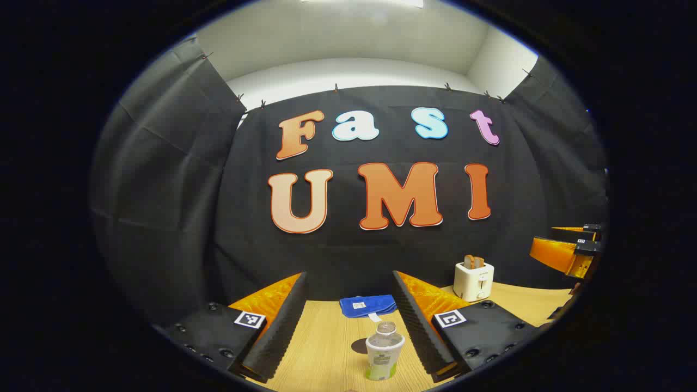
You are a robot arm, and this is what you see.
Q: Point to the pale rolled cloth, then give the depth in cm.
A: I can't find the pale rolled cloth in this picture.
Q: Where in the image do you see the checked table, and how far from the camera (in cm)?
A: I don't see any checked table in this image.
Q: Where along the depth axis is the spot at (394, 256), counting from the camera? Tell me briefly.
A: About 65.9cm from the camera.
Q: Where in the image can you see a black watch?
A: No black watch in view, so I can't say.
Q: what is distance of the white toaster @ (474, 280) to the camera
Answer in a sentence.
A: Its depth is about 44.1cm.
